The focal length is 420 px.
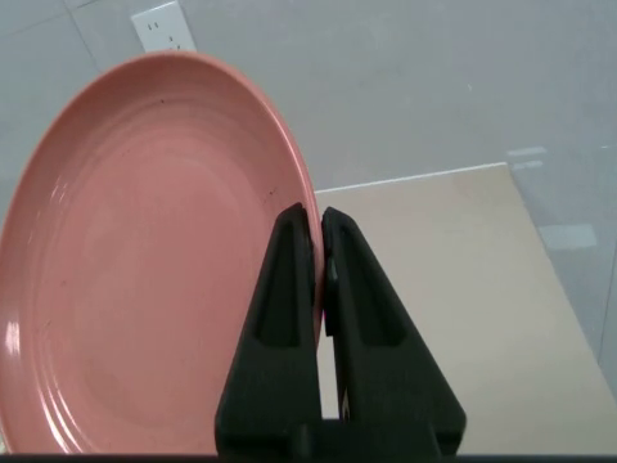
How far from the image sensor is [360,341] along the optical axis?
0.262 ft

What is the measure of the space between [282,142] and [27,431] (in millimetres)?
149

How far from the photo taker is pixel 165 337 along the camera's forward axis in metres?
0.151

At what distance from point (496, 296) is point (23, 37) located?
2.567 ft

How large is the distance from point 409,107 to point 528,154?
0.198m

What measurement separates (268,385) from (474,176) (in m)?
0.643

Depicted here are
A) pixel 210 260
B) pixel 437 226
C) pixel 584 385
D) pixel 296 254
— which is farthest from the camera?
pixel 437 226

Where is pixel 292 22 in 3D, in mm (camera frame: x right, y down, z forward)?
(-25, -293, 588)

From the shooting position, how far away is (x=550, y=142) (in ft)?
2.103

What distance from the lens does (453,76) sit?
0.605 metres

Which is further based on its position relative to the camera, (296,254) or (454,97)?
(454,97)

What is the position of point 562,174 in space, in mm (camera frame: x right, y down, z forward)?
(390, -88, 668)

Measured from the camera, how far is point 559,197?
0.692m

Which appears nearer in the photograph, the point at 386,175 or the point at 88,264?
the point at 88,264

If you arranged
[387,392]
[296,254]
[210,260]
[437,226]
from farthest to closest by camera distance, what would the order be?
1. [437,226]
2. [210,260]
3. [296,254]
4. [387,392]

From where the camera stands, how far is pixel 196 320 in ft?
0.481

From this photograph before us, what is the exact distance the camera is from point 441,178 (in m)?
0.673

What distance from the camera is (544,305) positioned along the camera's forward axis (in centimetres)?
42.5

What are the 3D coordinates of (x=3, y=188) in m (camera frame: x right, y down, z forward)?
(-0.672, -0.094, 0.878)

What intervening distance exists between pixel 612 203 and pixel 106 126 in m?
0.765

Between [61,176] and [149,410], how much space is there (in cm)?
10.3

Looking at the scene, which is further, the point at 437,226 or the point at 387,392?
the point at 437,226

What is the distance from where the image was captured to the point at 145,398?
150 millimetres
